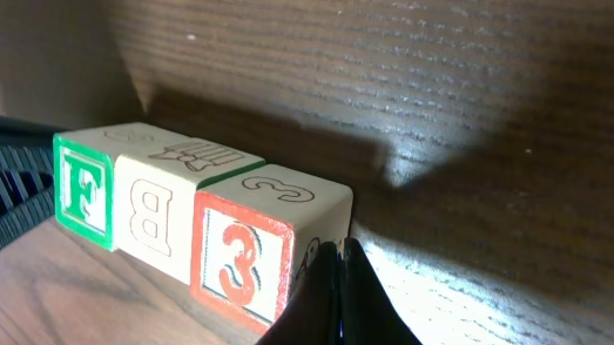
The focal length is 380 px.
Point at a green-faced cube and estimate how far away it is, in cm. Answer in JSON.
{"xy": [88, 148], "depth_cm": 10.9}
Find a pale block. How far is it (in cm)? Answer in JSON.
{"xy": [270, 211], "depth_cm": 8.6}
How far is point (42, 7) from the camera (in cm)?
16.6
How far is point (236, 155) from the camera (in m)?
0.116
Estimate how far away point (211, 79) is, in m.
0.126
